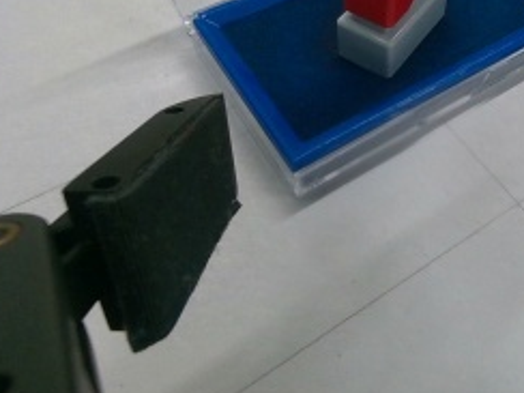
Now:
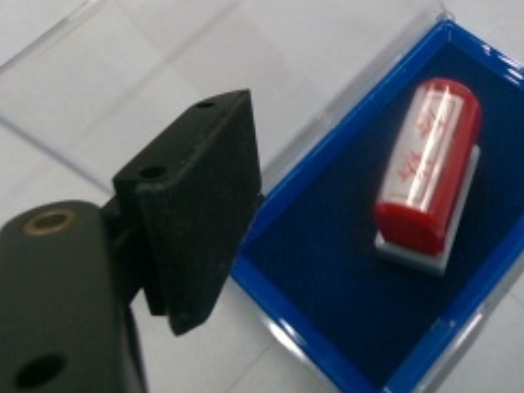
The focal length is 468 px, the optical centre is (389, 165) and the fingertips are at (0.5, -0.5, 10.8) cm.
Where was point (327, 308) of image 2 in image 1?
[279, 78]
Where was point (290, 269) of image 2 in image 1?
[258, 46]
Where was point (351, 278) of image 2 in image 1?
[308, 63]
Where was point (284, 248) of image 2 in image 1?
[257, 31]
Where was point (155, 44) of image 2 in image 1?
out of view
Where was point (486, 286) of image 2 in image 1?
[423, 92]
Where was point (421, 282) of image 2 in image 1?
[370, 78]
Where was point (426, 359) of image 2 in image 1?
[352, 128]
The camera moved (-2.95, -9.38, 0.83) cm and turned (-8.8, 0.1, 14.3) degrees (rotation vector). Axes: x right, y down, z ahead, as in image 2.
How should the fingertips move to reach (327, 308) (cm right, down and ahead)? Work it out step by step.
In image 1: (279, 78)
Lens distortion: small
With the camera's turn undone = (279, 78) rotated by (8.8, -0.1, -14.3) degrees = (246, 33)
Disparity in y = 33 − 308 = -275 px
Pixels from centre = 33 − 165 = -132 px
Depth = (focal length × move down − pixels from centre × move ahead) ÷ disparity = (468 × (-9.38) − (-132) × 0.83) ÷ (-275) = (-4389.84 − (-109.56)) ÷ (-275) = -4280.28 ÷ (-275) = 15.6 cm
Right of the camera = (x − centre x) × depth ÷ focal length = (327 − 389) × 15.6 ÷ 468 = -2.1 cm
Down from the camera = (y − centre y) × depth ÷ focal length = (308 − 165) × 15.6 ÷ 468 = 4.8 cm
From the fingertips = (right, down, depth) − fingertips = (-2.1, 4.8, 15.6) − (0.5, -0.5, 10.8) = (-2.6, 5.3, 4.8) cm
Between the fingers? no
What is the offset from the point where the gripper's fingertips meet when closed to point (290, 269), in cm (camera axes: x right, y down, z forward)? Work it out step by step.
In image 1: (258, 46)
Lens distortion: small
With the camera's turn undone = (258, 46) rotated by (8.8, -0.1, -14.3) degrees = (215, 5)
Disparity in y = 5 − 269 = -264 px
Pixels from centre = 5 − 165 = -160 px
Depth = (focal length × move down − pixels from centre × move ahead) ÷ disparity = (468 × (-9.38) − (-160) × 0.83) ÷ (-264) = (-4389.84 − (-132.8)) ÷ (-264) = -4257.04 ÷ (-264) = 16.1 cm
Right of the camera = (x − centre x) × depth ÷ focal length = (290 − 389) × 16.1 ÷ 468 = -3.4 cm
Down from the camera = (y − centre y) × depth ÷ focal length = (269 − 165) × 16.1 ÷ 468 = 3.6 cm
From the fingertips = (right, down, depth) − fingertips = (-3.4, 3.6, 16.1) − (0.5, -0.5, 10.8) = (-3.9, 4.1, 5.3) cm
Between the fingers? no
